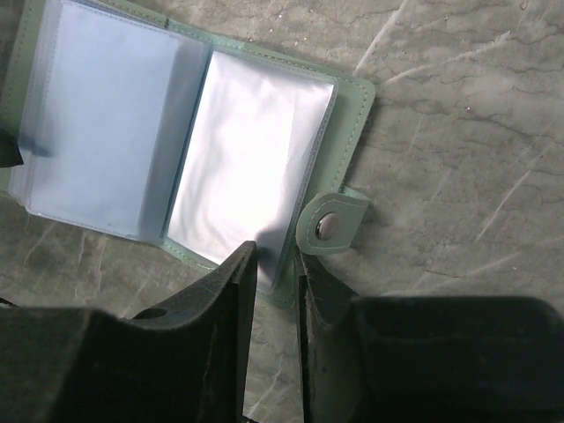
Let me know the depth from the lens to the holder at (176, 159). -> Its depth is about 158 mm.
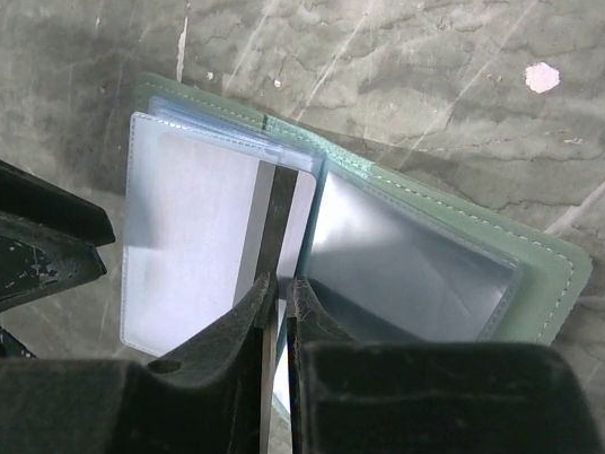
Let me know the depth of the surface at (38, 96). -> Its depth is about 213 mm.
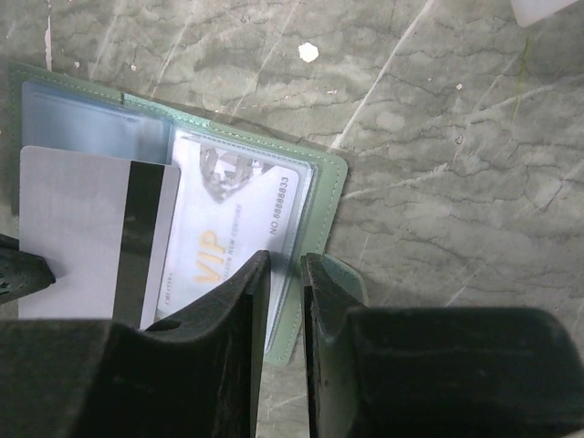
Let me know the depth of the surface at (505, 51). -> Its depth is about 118 mm.
